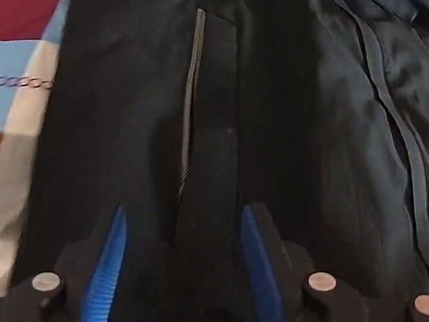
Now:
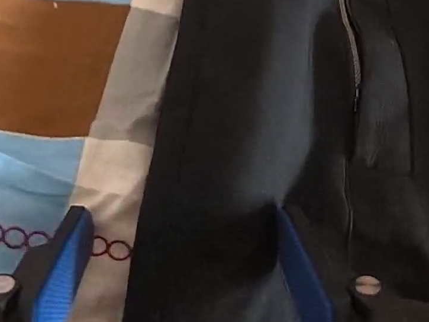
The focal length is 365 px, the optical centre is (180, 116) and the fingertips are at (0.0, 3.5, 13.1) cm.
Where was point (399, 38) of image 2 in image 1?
[241, 124]
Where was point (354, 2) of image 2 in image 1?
[197, 97]
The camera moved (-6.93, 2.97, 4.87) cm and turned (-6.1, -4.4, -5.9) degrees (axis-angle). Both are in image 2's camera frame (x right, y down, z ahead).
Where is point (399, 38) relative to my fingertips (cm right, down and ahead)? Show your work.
Same point in image 1: (241, 124)
Lens distortion: too large to triangulate
Depth ~ 17.5 cm
Right of the camera ~ 12.3 cm
Down from the camera ~ -4.4 cm
From the fingertips = (right, down, depth) - fingertips = (12.3, -4.4, 17.5) - (0.0, 3.5, 13.1) = (12.3, -7.9, 4.4) cm
Would the fingertips close on that exact spot? no
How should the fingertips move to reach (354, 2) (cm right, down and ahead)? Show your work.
Same point in image 1: (197, 97)
Lens distortion: too large to triangulate
Depth ~ 17.9 cm
Right of the camera ~ 9.7 cm
Down from the camera ~ -6.3 cm
From the fingertips = (right, down, depth) - fingertips = (9.7, -6.3, 17.9) - (0.0, 3.5, 13.1) = (9.7, -9.8, 4.8) cm
Would the fingertips close on that exact spot? no
